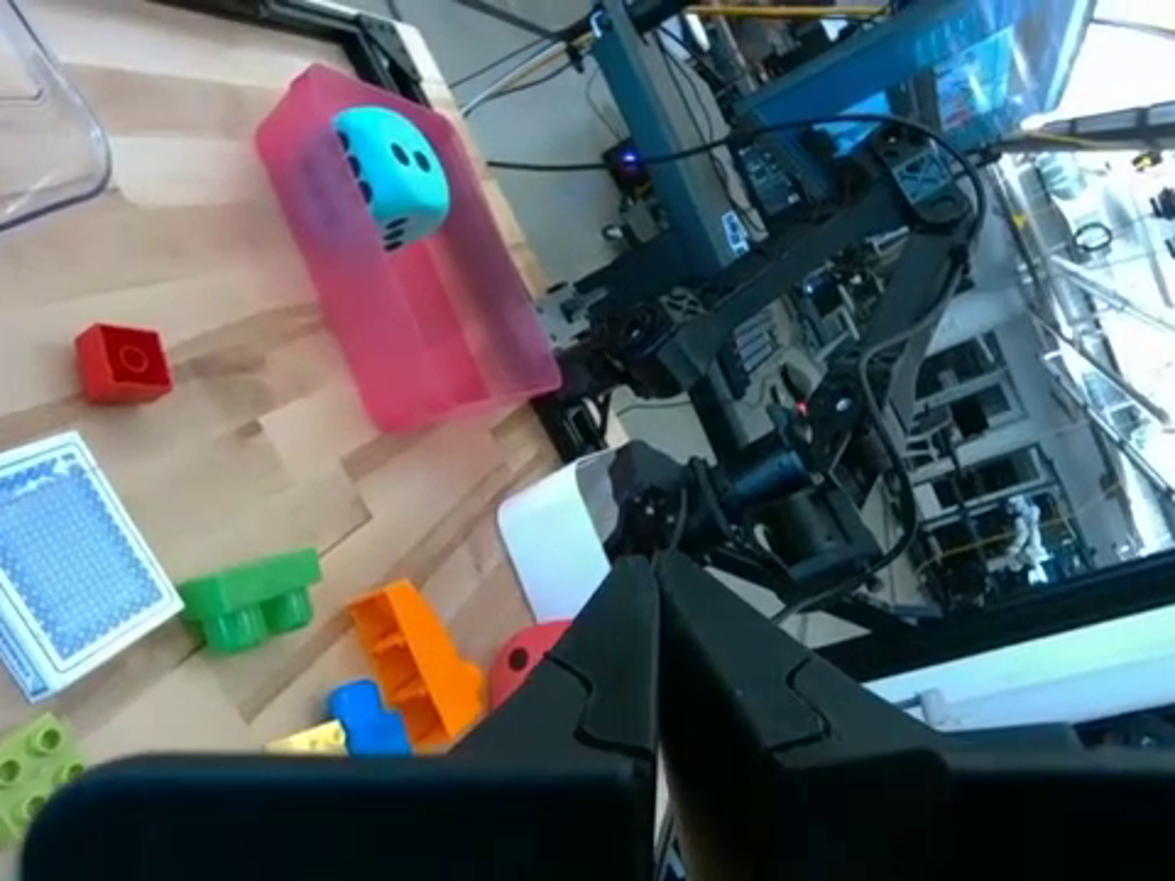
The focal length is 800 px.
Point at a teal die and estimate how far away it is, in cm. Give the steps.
Location: (395, 167)
Endpoints: (369, 105), (425, 233)
Size in the image = √((425 − 369)² + (233 − 105)²) = 140 px
Physical size ≈ 9.4 cm
Depth = focal length × physical size ÷ size in the image = 800 × 9.4 ÷ 140 = 53.7 cm
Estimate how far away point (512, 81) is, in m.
1.30
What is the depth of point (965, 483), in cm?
482.2
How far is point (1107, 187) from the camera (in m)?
4.37
